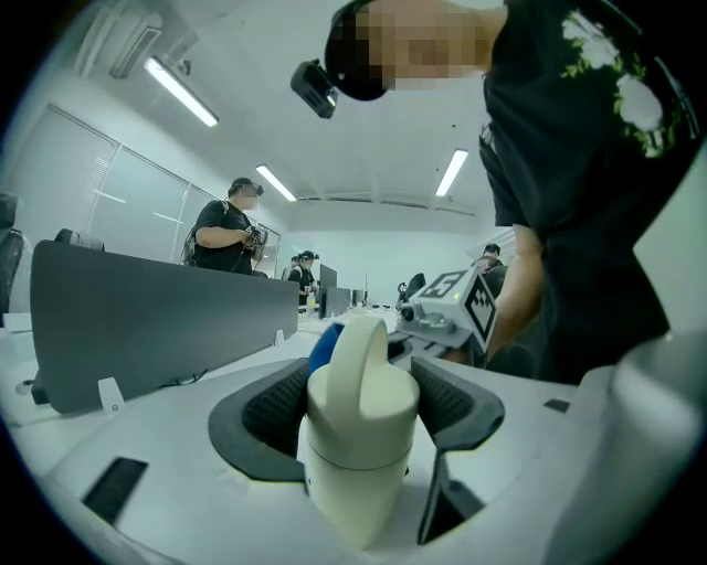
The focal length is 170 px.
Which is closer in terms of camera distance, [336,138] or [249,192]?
[249,192]

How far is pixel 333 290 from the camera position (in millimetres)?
1218

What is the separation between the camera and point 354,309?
1.797 meters

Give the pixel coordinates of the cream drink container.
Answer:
(356, 443)

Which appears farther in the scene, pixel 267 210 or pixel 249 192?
pixel 267 210

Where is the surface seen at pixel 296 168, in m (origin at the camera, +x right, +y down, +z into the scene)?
(-1.314, -2.419, 3.071)

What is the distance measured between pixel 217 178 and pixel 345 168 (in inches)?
94.97

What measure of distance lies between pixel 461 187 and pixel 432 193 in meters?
0.675

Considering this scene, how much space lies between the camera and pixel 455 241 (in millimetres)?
3780

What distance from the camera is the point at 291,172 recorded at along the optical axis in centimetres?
321.0

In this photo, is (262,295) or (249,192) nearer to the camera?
(262,295)

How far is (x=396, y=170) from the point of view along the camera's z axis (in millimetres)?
2939

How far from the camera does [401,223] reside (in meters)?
4.005

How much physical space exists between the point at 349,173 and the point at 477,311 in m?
3.906

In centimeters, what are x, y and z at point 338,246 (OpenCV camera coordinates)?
(-48.0, -85.1, 412.7)

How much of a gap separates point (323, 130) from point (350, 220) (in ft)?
7.369

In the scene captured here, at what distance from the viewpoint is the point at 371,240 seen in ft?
13.286

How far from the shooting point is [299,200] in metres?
4.382
